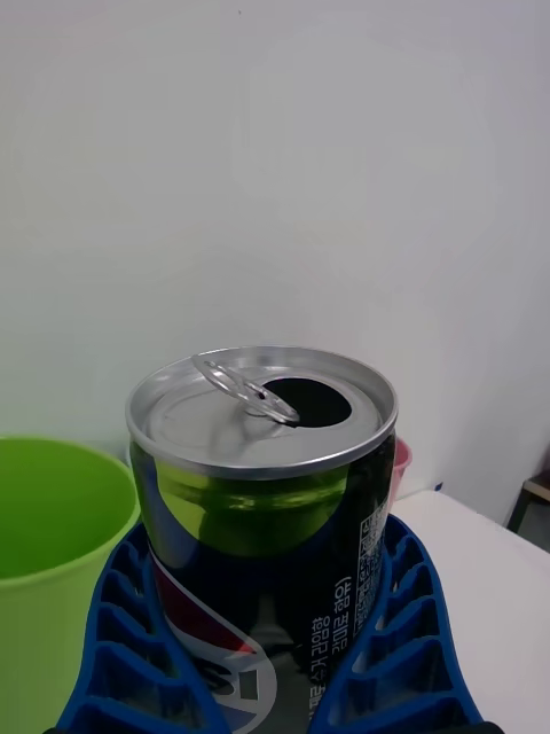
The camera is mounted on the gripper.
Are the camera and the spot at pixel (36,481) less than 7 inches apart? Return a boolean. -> False
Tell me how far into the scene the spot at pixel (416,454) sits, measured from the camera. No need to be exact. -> 33 inches.
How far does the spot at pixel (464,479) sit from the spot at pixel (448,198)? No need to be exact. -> 27 inches.
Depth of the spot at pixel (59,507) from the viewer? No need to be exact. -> 14 inches.
